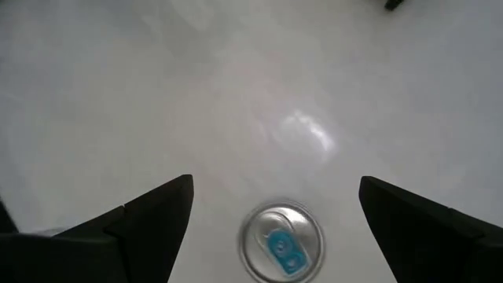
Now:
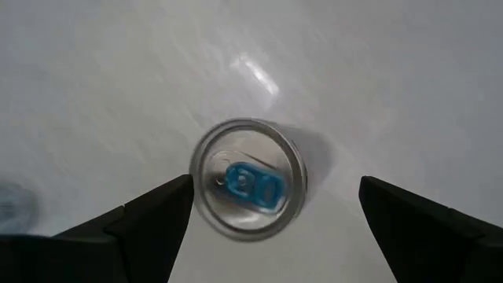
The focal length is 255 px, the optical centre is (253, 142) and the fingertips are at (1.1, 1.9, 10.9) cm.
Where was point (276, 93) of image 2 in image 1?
[330, 148]
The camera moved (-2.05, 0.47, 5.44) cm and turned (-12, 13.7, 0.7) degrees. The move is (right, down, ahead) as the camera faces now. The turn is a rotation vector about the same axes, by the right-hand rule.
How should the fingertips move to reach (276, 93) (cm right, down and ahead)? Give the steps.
In image 1: (330, 148)
Lens distortion: small
Without the rotation = (330, 148) rotated by (12, -13.7, -0.7) degrees = (267, 94)
Parallax in x = 267 - 276 = -9 px, too small to triangulate
Depth ≈ 23.8 cm
Right of the camera = (x - centre x) * depth / focal length = (276 - 253) * 23.8 / 255 = 2.1 cm
Down from the camera = (y - centre y) * depth / focal length = (93 - 142) * 23.8 / 255 = -4.6 cm
From the fingertips = (right, down, depth) - fingertips = (2.1, -4.6, 23.8) - (1.1, 1.9, 10.9) = (1.0, -6.5, 12.9) cm
Between the fingers? no
